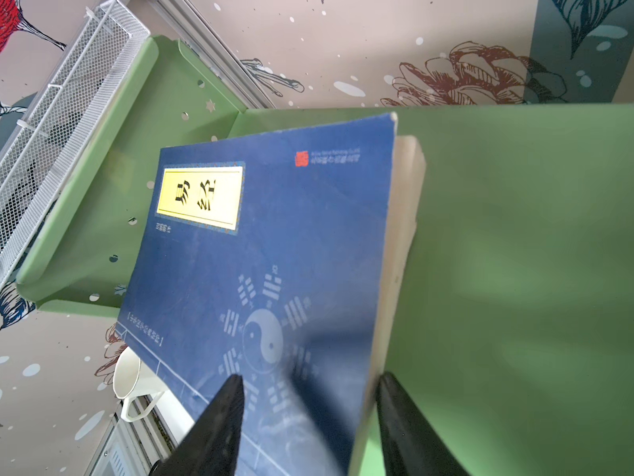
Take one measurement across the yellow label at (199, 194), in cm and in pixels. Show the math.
Physical size ≈ 3.2 cm
Edge pixels: (196, 222), (204, 167)
Size in the image = √((204 - 196)² + (222 - 167)²) = 56 px
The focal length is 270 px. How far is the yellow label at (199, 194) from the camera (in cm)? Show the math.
Distance from the camera = focal length · physical size / size in the image = 270 · 3.2 / 56 = 15.4 cm
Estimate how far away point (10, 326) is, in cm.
46.8
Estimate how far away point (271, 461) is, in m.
0.097
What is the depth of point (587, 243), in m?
0.097
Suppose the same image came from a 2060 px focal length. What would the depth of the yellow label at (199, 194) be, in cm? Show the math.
Distance from the camera = focal length · physical size / size in the image = 2060 · 3.2 / 56 = 117.7 cm
